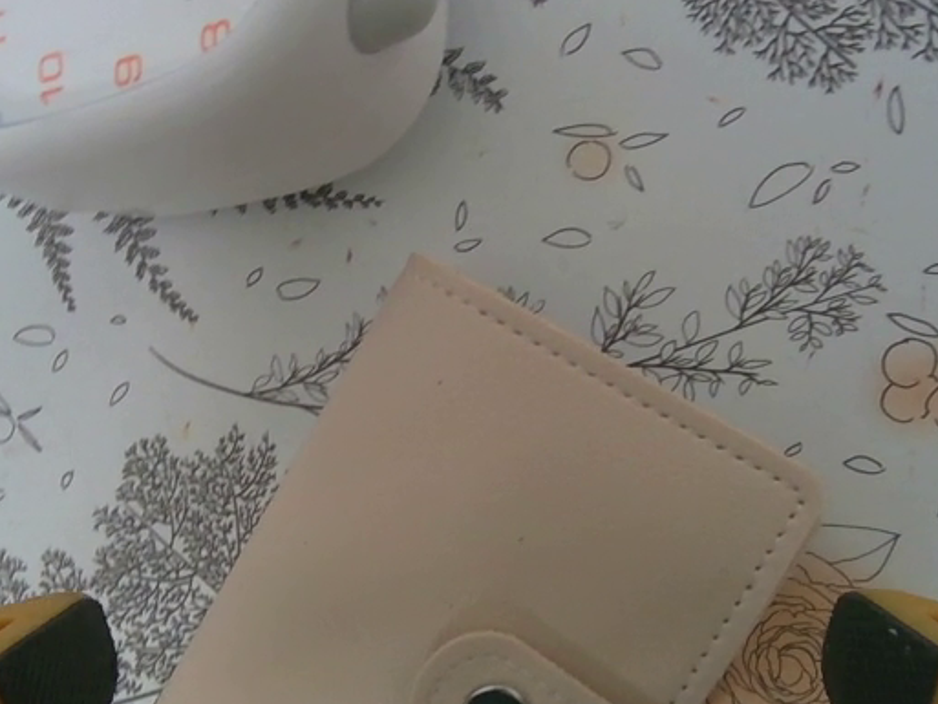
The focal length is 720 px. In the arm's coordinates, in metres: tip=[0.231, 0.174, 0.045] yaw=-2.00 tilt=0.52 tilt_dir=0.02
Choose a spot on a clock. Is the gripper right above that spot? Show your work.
Clock: at (278, 66)
Where the gripper would land: (494, 595)
Gap right in the picture ≈ -0.023 m
Gap up in the picture ≈ 0.073 m
Picture right, in the arm's axes = (cos(yaw), sin(yaw)) = (cos(-2.00), sin(-2.00)) = (-0.416, -0.909)
Picture up, in the arm's axes = (-sin(yaw), cos(yaw)) = (0.909, -0.416)
Move = gap right × picture right + gap up × picture up = -0.023 × (-0.416, -0.909) + 0.073 × (0.909, -0.416) = (0.076, -0.009) m
Target = tip + move = (0.231, 0.174) + (0.076, -0.009) = (0.307, 0.165) m
Length of the move = √(0.076² + (-0.009)²) = 0.077 m
Lined up (within 0.02 m)? 0.077 ≥ 0.02, so no
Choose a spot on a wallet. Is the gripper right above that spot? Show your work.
Wallet: at (514, 556)
Where the gripper would land: (494, 595)
Gap right in the picture ≈ 0.003 m
Gap up in the picture ≈ 0.006 m
Picture right, in the arm's axes = (cos(yaw), sin(yaw)) = (cos(-2.00), sin(-2.00)) = (-0.416, -0.909)
Picture up, in the arm's axes = (-sin(yaw), cos(yaw)) = (0.909, -0.416)
Move = gap right × picture right + gap up × picture up = 0.003 × (-0.416, -0.909) + 0.006 × (0.909, -0.416) = (0.004, -0.005) m
Target = tip + move = (0.231, 0.174) + (0.004, -0.005) = (0.235, 0.169) m
Length of the move = √(0.004² + (-0.005)²) = 0.006 m
Lined up (within 0.02 m)? 0.006 < 0.02, so yes
